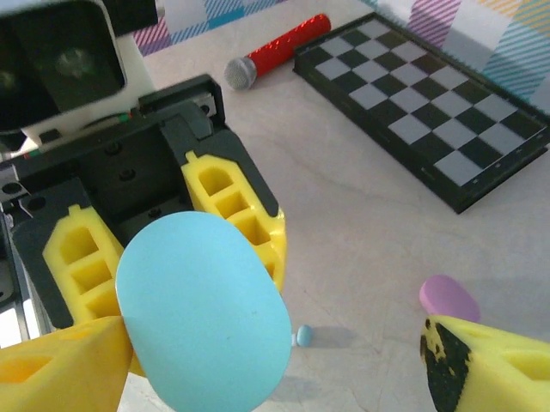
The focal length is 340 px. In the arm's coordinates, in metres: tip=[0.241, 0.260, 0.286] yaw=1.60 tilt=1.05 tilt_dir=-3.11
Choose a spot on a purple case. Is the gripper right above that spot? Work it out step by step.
Purple case: pixel (449, 297)
Where the gripper would land: (276, 334)
Offset right in the picture ≈ 0.174 m
Offset up in the picture ≈ 0.090 m
Picture right, in the arm's axes = (cos(yaw), sin(yaw)) = (cos(1.60), sin(1.60)) = (-0.029, 1.000)
Picture up, in the arm's axes = (-sin(yaw), cos(yaw)) = (-1.000, -0.029)
Move = offset right * picture right + offset up * picture up = 0.174 * (-0.029, 1.000) + 0.090 * (-1.000, -0.029) = (-0.095, 0.171) m
Target = tip + move = (0.241, 0.260) + (-0.095, 0.171) = (0.146, 0.431) m
Distance to move = sqrt((-0.095)^2 + 0.171^2) = 0.196 m
Lined up (within 0.02 m)? 0.196 >= 0.02, so no
